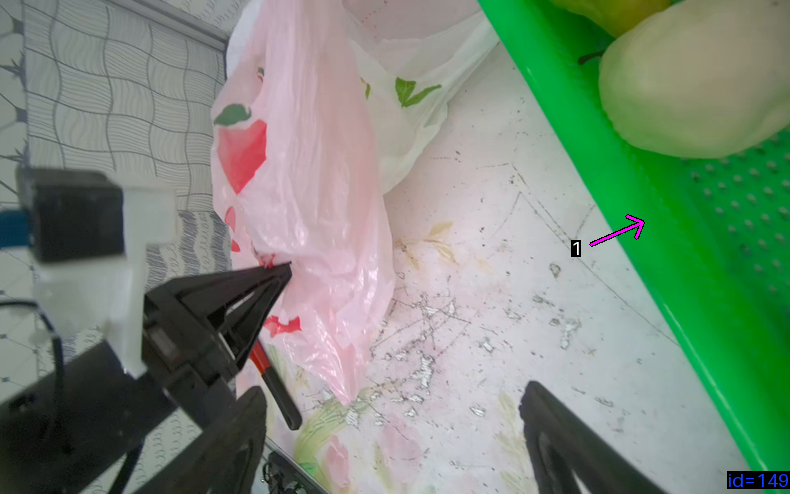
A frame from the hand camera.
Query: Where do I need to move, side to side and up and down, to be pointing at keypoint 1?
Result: right by 10.6 cm, up by 4.2 cm
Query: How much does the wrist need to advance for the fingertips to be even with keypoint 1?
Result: 4.7 cm
